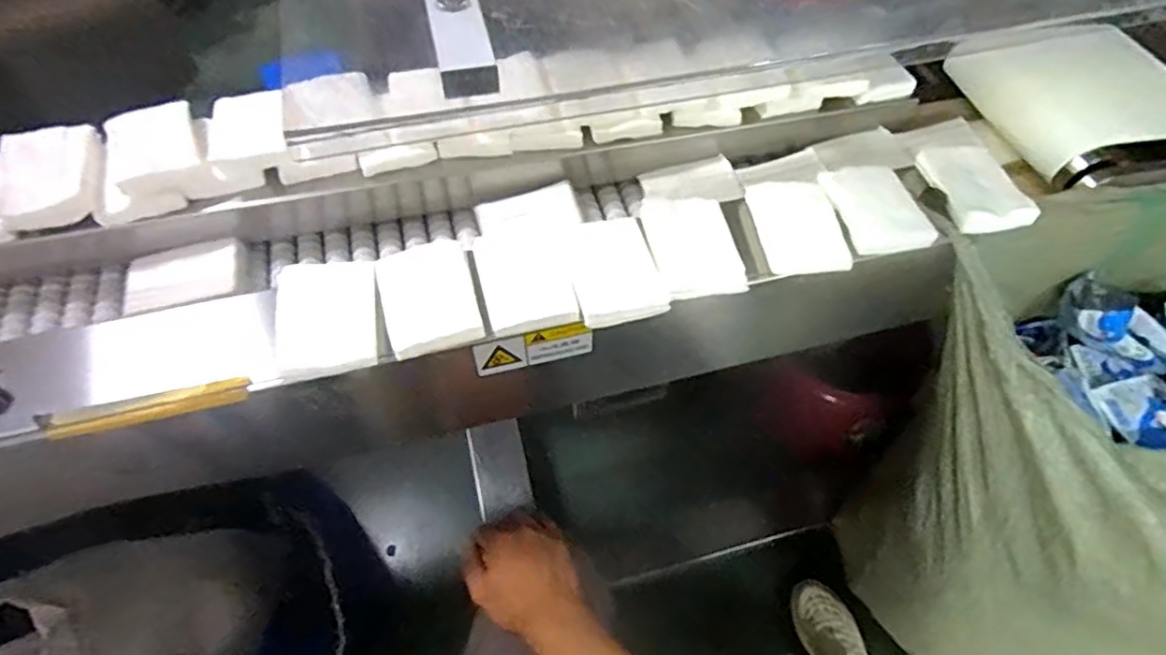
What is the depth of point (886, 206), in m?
0.58
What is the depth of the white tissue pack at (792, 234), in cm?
56.7
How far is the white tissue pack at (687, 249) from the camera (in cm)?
54.9
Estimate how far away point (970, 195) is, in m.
0.58
